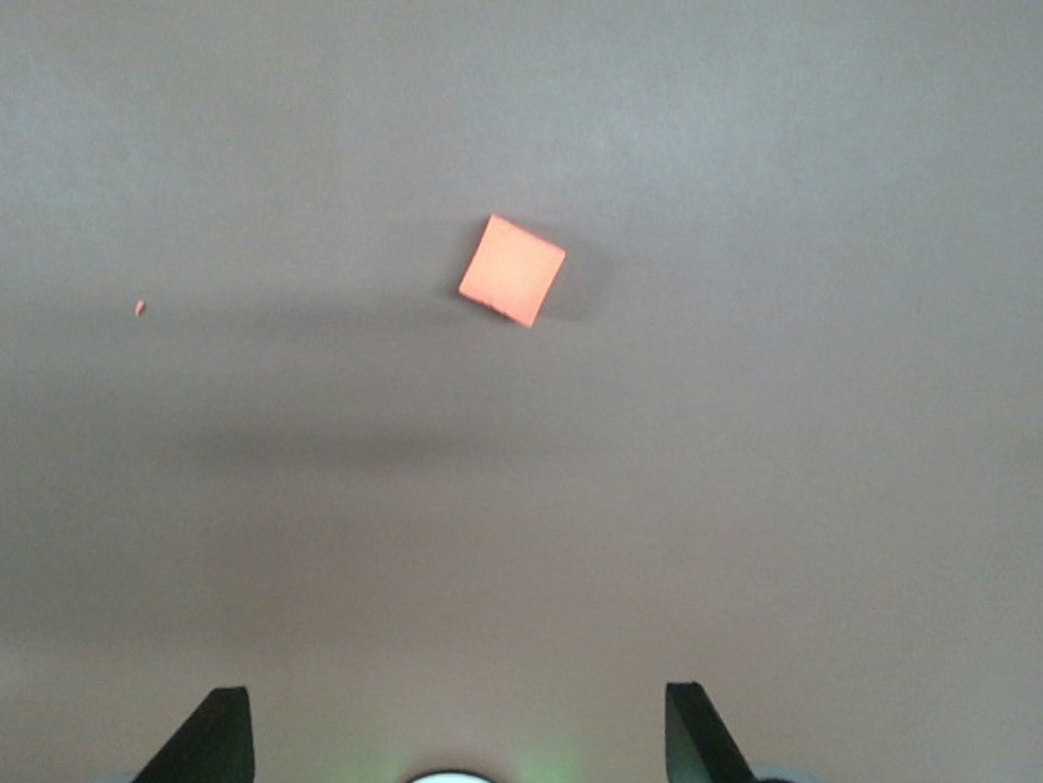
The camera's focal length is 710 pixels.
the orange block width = 61 mm.
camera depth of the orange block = 536 mm.
